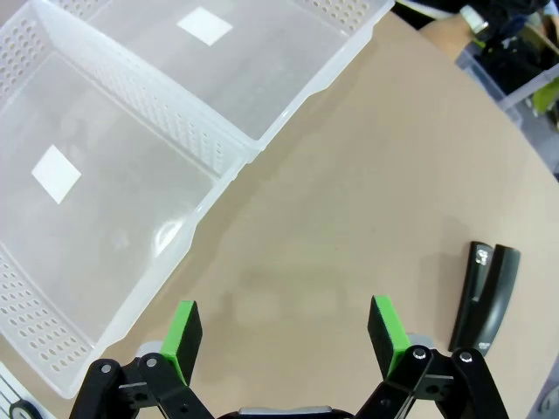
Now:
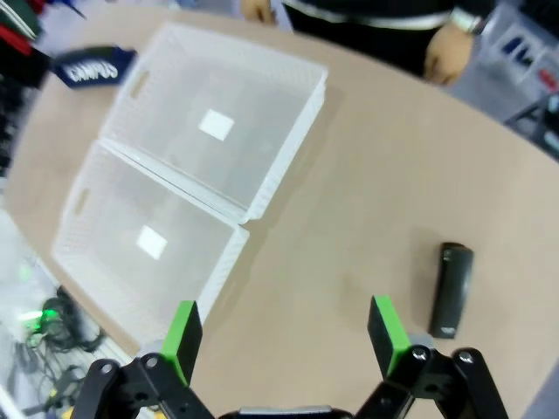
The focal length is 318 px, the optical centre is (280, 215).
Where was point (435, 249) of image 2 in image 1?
[464, 248]
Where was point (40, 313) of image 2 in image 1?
out of view
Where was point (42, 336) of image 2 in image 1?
out of view
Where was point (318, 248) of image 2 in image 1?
[331, 223]
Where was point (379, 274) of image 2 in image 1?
[405, 271]
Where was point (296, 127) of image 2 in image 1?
[356, 41]
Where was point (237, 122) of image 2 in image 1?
[236, 29]
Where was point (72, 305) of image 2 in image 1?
out of view
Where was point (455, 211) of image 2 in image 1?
[484, 208]
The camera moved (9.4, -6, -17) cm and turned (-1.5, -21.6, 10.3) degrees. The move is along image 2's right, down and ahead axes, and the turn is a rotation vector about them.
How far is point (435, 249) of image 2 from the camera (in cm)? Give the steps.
Same point in image 1: (464, 248)
Lens distortion: too large to triangulate
Depth by eye ≈ 37.3 cm
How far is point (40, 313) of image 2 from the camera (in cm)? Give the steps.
Same point in image 1: out of view, so can't triangulate
Depth by eye ≈ 66.0 cm
